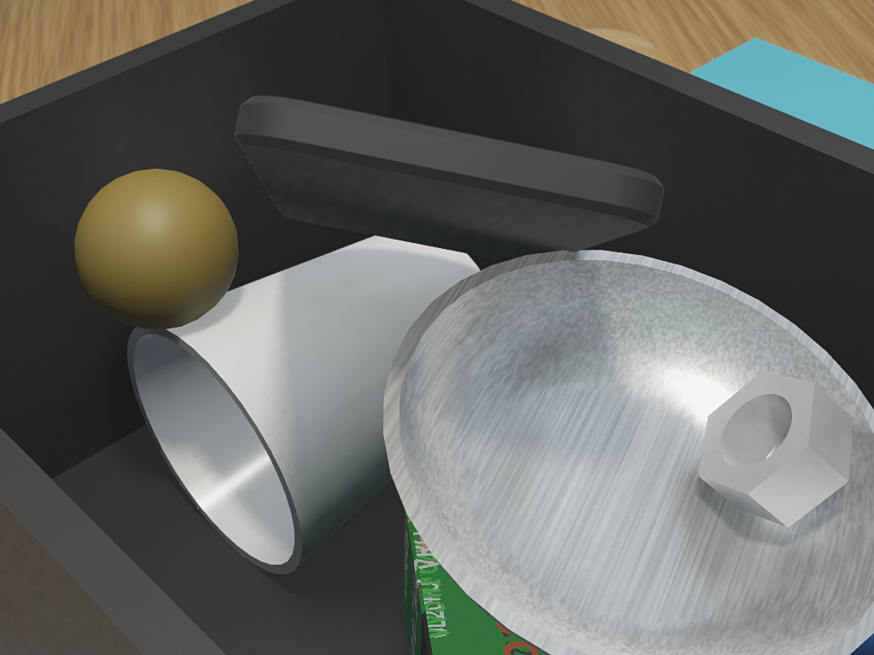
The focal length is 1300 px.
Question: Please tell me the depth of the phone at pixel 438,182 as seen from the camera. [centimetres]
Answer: approx. 20.5 cm

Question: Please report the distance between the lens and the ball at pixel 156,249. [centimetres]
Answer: approx. 30.3 cm

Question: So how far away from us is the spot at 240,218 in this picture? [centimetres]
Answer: approx. 39.9 cm

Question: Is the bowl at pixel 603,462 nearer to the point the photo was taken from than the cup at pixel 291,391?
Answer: yes

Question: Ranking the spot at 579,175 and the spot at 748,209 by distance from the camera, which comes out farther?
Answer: the spot at 748,209

